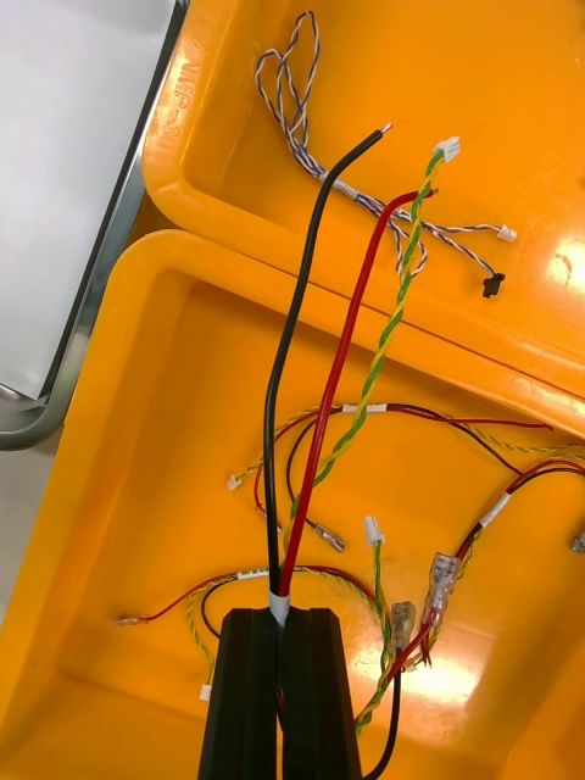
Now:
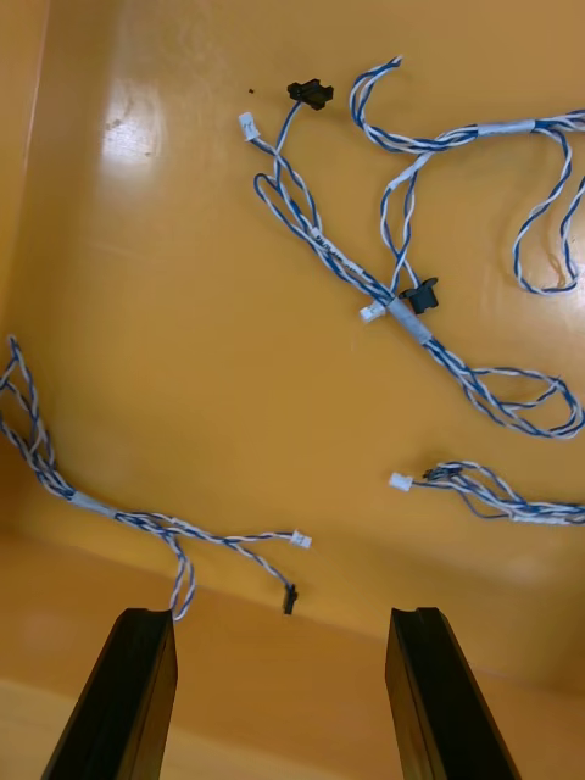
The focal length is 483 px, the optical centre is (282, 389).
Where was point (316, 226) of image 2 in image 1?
out of view
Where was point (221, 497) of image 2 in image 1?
[443, 193]
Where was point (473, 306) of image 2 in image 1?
out of view
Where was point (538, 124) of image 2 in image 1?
out of view
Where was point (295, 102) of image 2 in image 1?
out of view
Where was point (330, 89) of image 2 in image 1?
out of view
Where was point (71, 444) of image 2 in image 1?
[324, 132]
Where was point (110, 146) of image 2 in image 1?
out of view
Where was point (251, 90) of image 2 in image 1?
out of view
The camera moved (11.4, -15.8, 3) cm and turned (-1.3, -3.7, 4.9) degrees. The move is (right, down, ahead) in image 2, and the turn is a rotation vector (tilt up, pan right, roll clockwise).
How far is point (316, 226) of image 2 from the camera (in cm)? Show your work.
Same point in image 1: out of view, so can't triangulate
Depth ≈ 17.3 cm
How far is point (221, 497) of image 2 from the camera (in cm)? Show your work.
Same point in image 1: (443, 193)
Lens distortion: small
Corrected for the turn = (443, 193) rotated by (1.3, 3.7, -4.9) degrees = (462, 161)
Disparity in y = 161 − 497 = -336 px
Pixels from centre = 161 − 389 = -228 px
Depth = (focal length × move down − pixels from centre × move ahead) / disparity = (483 × (-15.8) − (-228) × 3) / (-336) = (-7631.4 − (-684)) / (-336) = -6947.4 / (-336) = 20.7 cm
